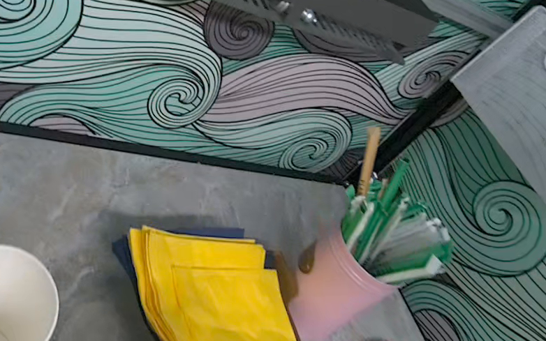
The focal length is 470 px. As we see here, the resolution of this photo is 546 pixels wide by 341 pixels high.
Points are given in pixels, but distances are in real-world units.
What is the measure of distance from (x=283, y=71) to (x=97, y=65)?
0.316m

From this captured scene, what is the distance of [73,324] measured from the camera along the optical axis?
1.676 feet

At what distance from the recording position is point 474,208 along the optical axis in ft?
3.093

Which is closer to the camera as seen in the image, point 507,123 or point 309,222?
point 507,123

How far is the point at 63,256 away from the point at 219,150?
0.402 m

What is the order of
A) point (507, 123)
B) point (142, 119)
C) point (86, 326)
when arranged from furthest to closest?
point (507, 123)
point (142, 119)
point (86, 326)

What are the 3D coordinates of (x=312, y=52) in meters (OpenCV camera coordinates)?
(0.054, -0.182, 0.805)

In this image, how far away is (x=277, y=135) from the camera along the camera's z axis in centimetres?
93.3

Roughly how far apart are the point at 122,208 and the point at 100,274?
0.364ft

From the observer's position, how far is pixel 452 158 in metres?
0.976

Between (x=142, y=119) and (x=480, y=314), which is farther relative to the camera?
(x=480, y=314)

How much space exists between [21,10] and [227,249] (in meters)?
0.397

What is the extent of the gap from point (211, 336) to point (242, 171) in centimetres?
37.8

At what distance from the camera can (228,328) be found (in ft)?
1.921

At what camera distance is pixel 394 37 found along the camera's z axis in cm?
59.8

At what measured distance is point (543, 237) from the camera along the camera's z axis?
86.3 cm

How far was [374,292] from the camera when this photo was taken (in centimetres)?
65.3

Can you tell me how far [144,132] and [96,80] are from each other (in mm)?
140

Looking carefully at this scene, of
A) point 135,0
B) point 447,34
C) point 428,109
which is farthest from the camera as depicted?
point 428,109

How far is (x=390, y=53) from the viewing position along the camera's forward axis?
624 millimetres

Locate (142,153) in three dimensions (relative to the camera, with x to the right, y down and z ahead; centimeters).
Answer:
(-22.7, -2.7, 76.9)

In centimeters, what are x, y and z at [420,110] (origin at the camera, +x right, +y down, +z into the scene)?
(26.9, -11.2, 101.5)
